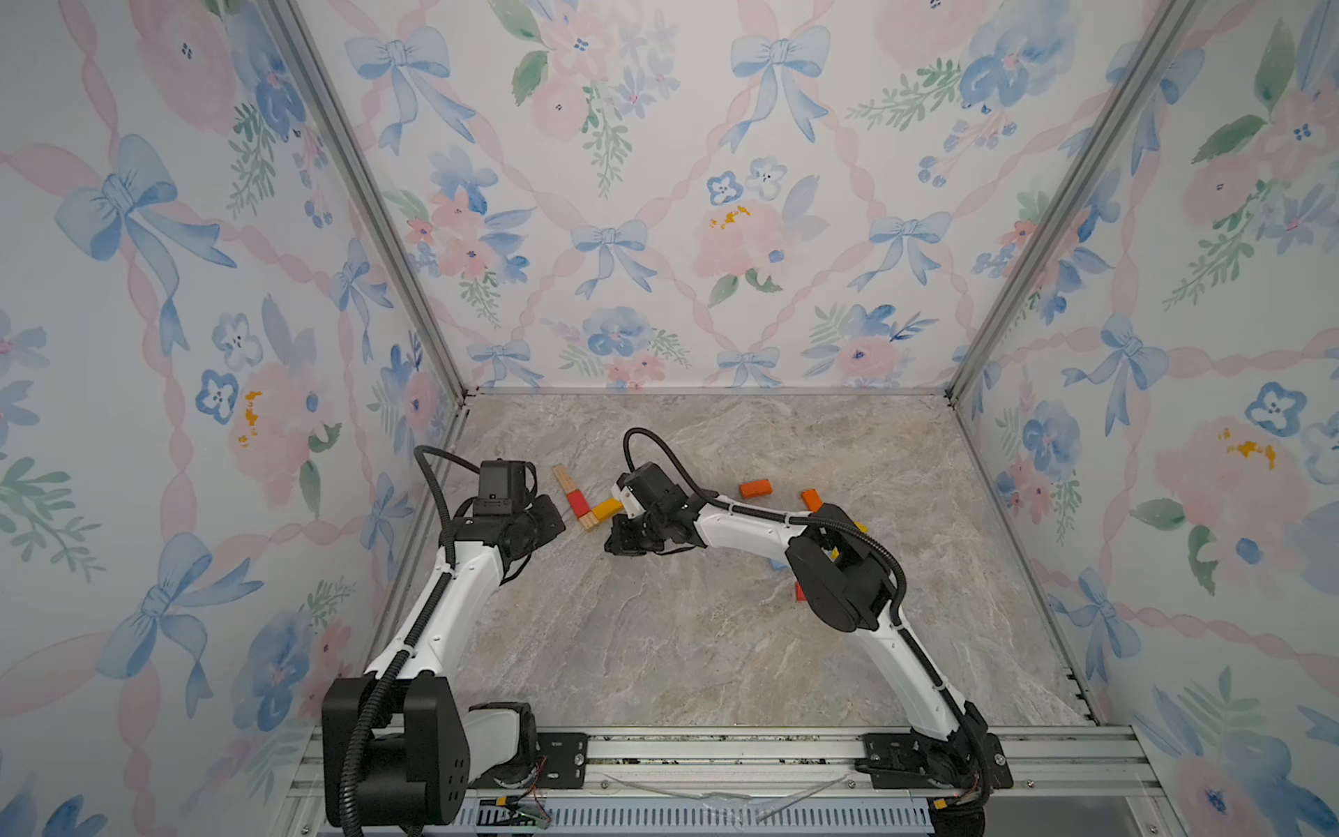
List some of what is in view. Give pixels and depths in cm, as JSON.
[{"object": "red rectangular block", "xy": [578, 503], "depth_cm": 103.5}]
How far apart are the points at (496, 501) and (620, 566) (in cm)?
35.4
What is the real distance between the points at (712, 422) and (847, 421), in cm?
30.8
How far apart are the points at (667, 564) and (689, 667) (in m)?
0.186
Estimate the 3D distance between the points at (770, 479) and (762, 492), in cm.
5.2
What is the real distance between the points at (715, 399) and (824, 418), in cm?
25.5
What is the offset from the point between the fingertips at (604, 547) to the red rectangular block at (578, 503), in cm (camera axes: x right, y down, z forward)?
-6.1, -7.4, 6.8
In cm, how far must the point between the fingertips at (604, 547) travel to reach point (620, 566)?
4.5
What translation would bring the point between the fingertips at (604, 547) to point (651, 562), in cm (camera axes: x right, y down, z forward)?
8.7, 2.6, -0.6
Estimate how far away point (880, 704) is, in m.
0.813
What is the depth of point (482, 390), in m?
1.265
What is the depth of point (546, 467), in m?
1.092
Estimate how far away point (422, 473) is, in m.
0.611
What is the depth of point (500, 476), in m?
0.666
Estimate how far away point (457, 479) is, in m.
1.080
